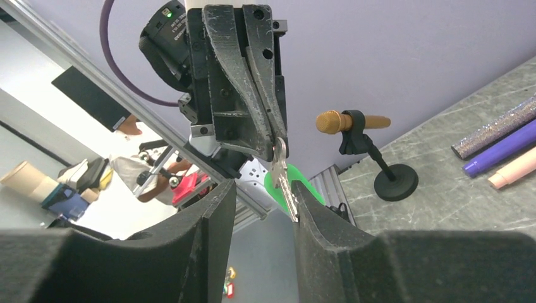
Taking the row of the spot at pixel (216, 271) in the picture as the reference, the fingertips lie above it.
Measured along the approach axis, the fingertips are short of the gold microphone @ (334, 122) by 310 mm.
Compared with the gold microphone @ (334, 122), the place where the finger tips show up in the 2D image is lower.
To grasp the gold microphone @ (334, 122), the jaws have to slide right.
